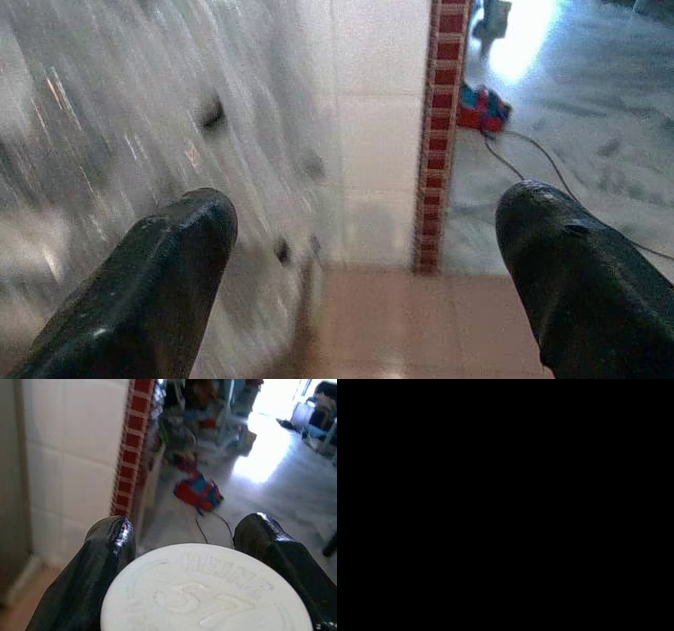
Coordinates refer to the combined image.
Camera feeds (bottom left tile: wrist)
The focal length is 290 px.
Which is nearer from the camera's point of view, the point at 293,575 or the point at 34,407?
the point at 293,575

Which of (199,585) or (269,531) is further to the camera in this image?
(269,531)

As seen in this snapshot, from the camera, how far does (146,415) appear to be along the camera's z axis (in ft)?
2.533

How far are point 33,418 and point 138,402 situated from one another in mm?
320

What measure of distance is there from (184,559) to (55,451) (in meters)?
0.880

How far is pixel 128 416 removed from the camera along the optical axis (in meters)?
0.778

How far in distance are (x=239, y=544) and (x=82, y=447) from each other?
80.9 cm

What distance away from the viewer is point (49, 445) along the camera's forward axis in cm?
85.8

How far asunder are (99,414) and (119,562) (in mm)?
786

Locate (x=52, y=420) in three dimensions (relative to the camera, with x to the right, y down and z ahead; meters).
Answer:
(-0.327, -0.240, 0.824)

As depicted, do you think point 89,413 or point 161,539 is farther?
point 161,539

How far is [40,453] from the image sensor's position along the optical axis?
34.41 inches

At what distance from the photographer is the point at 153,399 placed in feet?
2.527

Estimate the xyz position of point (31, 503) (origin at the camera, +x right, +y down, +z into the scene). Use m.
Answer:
(-0.448, -0.005, 0.952)

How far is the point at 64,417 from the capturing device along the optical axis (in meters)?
0.814

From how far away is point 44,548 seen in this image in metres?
1.022

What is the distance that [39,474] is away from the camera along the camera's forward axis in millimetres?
903

